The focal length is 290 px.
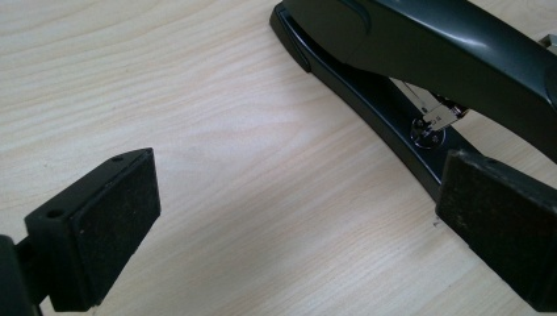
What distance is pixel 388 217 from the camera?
181 mm

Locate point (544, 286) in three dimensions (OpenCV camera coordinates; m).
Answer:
(0.060, 0.029, 0.064)

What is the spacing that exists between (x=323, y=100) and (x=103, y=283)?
0.17m

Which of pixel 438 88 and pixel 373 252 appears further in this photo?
pixel 373 252

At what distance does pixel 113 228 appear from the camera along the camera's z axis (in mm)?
70

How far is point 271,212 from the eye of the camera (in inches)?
6.64

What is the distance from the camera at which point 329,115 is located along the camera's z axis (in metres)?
0.20

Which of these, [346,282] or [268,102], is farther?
[268,102]

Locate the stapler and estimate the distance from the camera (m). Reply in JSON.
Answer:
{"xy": [419, 73], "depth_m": 0.151}

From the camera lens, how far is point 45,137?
160mm

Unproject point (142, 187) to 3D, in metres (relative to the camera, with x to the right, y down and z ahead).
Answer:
(-0.040, 0.009, 0.084)

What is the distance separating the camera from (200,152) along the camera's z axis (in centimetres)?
17.3

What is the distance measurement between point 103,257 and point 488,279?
215 mm

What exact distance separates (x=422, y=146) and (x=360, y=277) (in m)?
0.09

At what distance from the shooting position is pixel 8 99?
0.534ft

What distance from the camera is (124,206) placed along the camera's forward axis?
7.5 cm

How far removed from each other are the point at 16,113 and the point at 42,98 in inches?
0.61

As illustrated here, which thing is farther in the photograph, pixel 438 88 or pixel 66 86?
pixel 66 86
